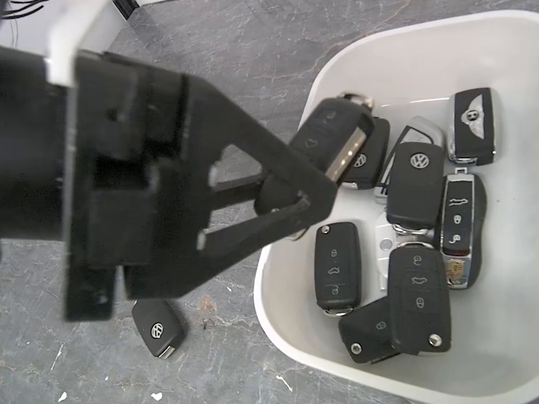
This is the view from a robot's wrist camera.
The estimate for the length of the chrome-trimmed smart key near [464, 206] is 3.2 inches.
Relative to the camera, the chrome-trimmed smart key near [464, 206] sits at a depth of 9.5 inches.
The Euclidean distance from the chrome-trimmed smart key near [464, 206] to the white storage box near [513, 52] measures 4.3 inches.
